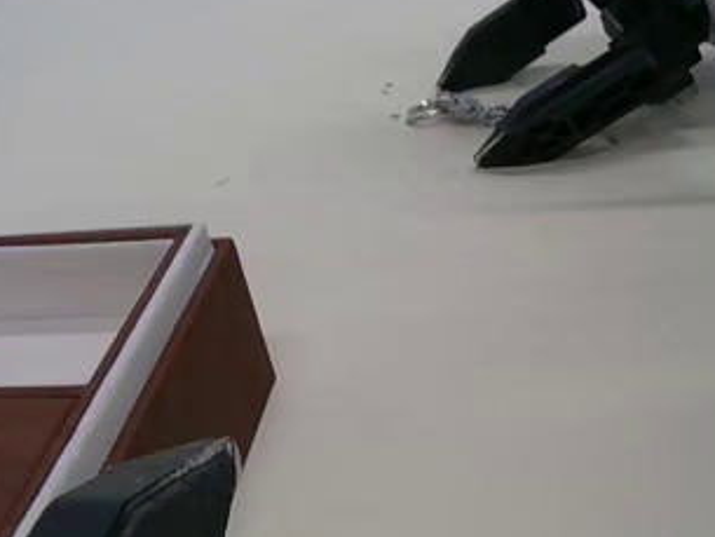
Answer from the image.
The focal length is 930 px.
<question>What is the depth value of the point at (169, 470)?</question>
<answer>8.6 centimetres.</answer>
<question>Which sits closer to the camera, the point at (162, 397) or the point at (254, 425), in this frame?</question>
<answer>The point at (162, 397).</answer>
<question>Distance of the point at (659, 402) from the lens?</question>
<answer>24.4 centimetres.</answer>
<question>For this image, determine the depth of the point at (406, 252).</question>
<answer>33.5 centimetres.</answer>
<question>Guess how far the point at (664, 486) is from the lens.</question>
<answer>21.9 centimetres.</answer>
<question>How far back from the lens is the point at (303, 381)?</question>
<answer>28.4 centimetres.</answer>
